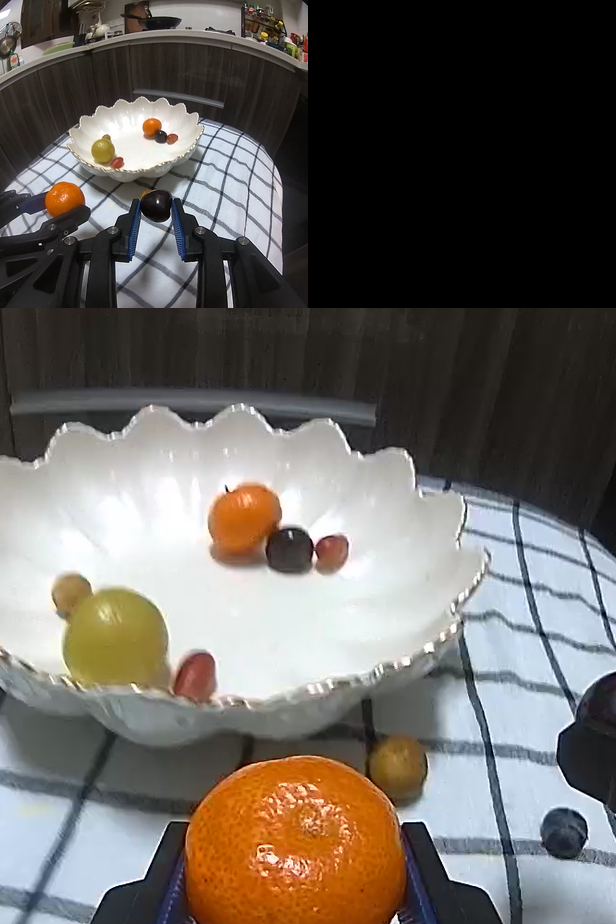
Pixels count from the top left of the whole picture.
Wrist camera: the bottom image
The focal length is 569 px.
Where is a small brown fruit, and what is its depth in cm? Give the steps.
Location: (400, 768)
Edge pixels: (375, 741), (422, 789)
Size in pixels = √((422 − 375)² + (789 − 741)²) = 67 px
True size ≈ 2.8 cm
Distance = focal length × true size ÷ size in pixels = 569 × 2.8 ÷ 67 = 23.8 cm
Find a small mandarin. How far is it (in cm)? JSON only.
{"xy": [244, 517], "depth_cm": 31.7}
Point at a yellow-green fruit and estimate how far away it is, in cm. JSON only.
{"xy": [115, 637], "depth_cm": 22.8}
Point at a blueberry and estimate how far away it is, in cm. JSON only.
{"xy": [563, 832], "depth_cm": 21.7}
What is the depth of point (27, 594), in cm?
28.8
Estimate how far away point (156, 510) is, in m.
0.362
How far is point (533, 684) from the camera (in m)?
0.297
